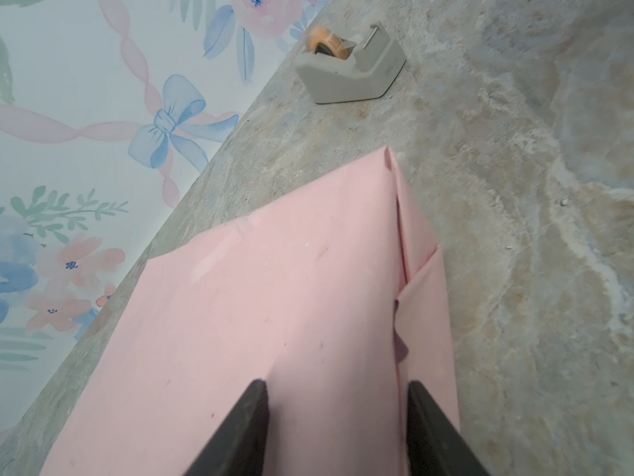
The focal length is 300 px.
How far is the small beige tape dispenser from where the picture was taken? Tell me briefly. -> Around 29.1 cm.
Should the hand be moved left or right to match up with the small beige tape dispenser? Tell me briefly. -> Right, no doubt.
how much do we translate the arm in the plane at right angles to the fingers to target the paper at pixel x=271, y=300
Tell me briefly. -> Roughly 2.5 cm to the left and 1.2 cm up.
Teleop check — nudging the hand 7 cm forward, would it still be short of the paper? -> no
